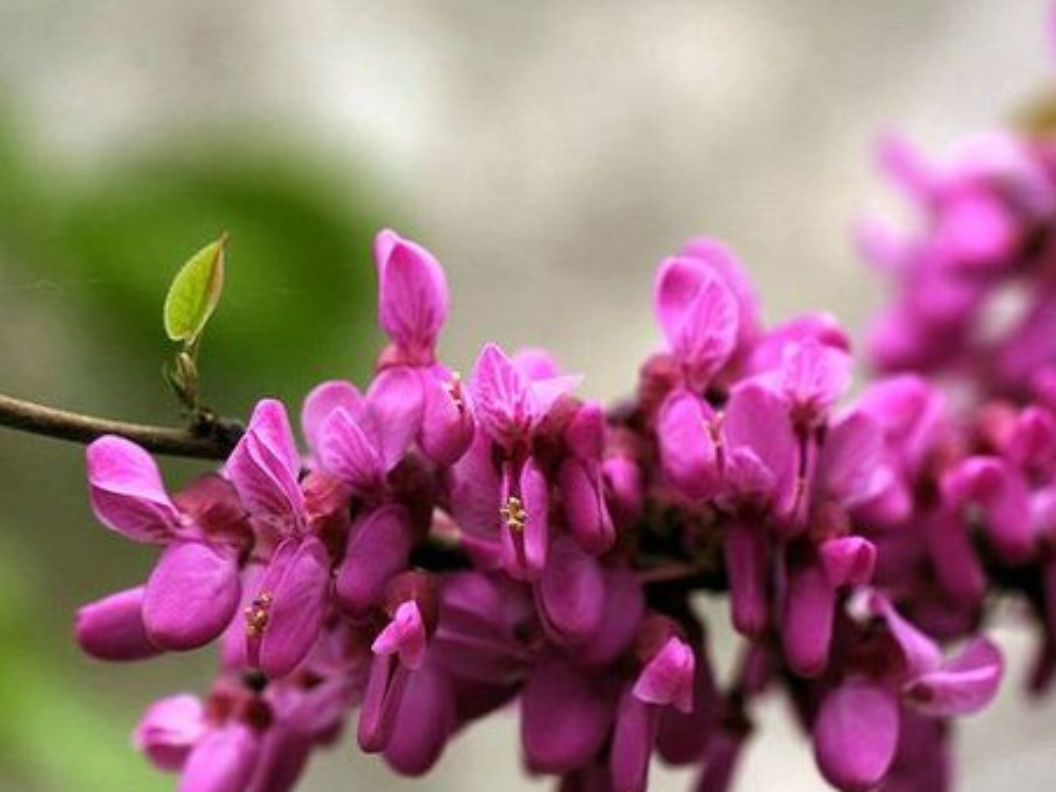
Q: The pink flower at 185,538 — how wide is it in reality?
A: 13 mm
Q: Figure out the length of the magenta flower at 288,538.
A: 19 mm
